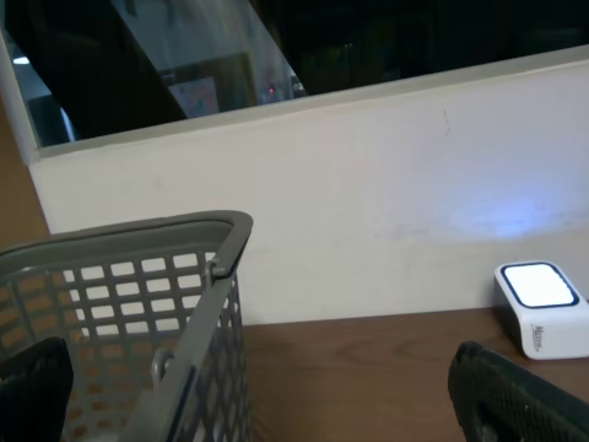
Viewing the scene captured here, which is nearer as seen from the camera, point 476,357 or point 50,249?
point 476,357

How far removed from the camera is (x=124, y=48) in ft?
2.110

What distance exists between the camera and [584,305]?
53.0cm

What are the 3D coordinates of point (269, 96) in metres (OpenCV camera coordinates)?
(-0.043, -0.204, 0.651)

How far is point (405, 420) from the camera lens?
47.2 centimetres

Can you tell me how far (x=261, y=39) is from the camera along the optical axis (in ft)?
2.058

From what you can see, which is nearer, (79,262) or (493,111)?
(79,262)

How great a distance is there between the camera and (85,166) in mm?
662

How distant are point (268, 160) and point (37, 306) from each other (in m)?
0.381

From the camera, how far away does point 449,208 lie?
0.639 metres

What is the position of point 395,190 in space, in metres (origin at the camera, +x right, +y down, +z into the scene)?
(0.156, -0.047, 0.638)

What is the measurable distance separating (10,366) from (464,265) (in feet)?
2.225

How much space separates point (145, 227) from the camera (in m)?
0.387

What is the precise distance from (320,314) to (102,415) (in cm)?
39.0

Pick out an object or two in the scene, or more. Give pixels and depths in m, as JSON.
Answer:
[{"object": "scanner", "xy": [547, 306], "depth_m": 0.538}]

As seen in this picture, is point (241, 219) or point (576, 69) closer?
point (241, 219)

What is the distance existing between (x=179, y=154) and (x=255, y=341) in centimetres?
34.0

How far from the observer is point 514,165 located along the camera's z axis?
24.18 inches
